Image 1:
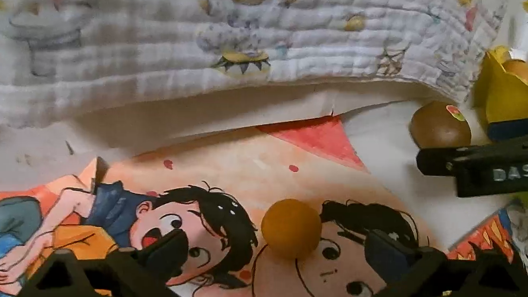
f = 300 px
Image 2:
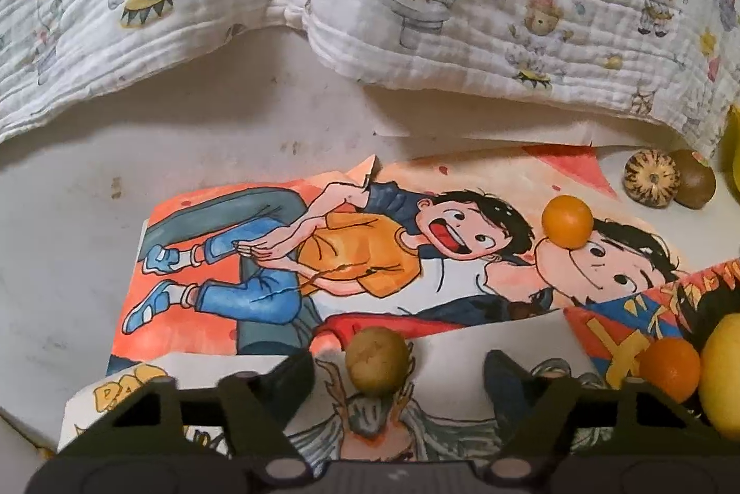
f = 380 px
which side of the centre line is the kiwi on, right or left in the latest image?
right
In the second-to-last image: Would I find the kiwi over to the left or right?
right
